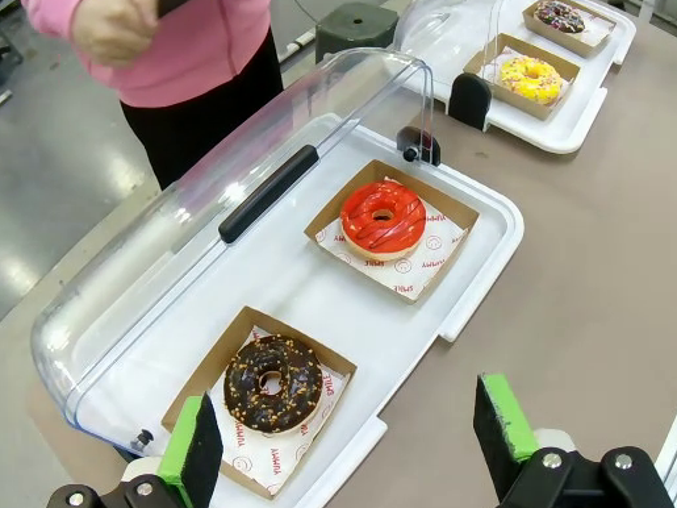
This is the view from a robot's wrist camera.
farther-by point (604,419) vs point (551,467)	12.4 inches
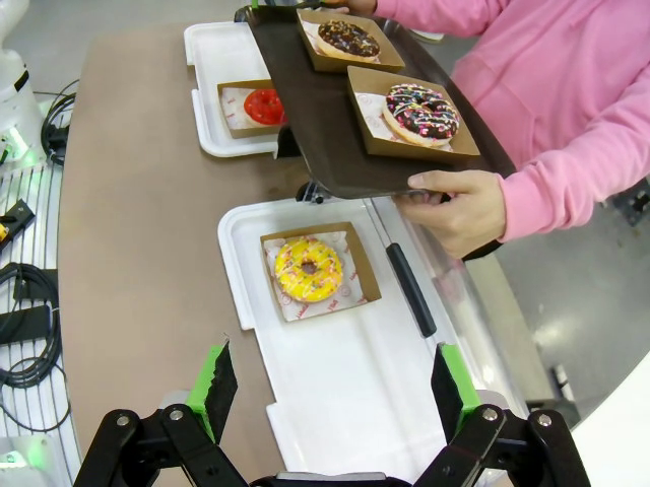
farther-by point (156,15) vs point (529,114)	56.6 inches
